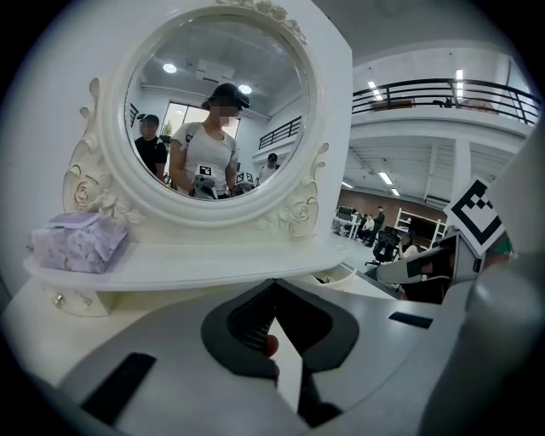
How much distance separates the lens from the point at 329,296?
7.4 centimetres

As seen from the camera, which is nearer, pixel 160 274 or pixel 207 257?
pixel 160 274

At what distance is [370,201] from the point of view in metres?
4.784

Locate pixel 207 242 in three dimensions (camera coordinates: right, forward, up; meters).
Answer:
(-0.146, 0.259, -0.055)

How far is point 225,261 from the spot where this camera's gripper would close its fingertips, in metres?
0.155

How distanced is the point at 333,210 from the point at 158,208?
581 mm

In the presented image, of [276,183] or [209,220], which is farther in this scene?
[276,183]

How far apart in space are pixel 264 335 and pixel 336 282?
0.724 feet

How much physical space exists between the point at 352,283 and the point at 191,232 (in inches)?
19.00

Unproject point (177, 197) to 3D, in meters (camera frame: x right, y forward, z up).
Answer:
(-0.177, 0.202, 0.036)

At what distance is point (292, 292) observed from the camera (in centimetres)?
8.0

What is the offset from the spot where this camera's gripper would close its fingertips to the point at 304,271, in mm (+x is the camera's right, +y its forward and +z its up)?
(54, 142, -60)

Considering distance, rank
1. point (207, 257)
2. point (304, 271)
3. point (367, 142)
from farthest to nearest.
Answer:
point (367, 142) > point (304, 271) > point (207, 257)

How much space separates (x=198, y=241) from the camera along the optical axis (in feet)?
0.817

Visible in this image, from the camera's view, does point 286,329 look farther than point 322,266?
No

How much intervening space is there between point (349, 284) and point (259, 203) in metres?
0.307

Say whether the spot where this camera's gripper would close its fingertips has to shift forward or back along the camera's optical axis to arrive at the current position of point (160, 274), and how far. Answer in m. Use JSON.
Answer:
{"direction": "forward", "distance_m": 0.031}

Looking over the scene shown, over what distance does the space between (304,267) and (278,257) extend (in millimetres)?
63

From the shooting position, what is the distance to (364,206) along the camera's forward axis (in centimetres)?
497.3

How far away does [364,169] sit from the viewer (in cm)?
350.6

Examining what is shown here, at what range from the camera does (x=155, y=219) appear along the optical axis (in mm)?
191

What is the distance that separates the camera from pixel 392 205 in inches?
158.81

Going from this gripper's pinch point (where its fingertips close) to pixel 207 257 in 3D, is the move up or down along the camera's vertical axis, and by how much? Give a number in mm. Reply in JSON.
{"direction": "down", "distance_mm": 24}

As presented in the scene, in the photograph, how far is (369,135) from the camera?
1.804 metres

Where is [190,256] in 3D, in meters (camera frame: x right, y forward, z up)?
(-0.157, 0.210, -0.075)

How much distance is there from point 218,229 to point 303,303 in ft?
0.786

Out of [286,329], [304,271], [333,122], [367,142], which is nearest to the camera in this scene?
[286,329]
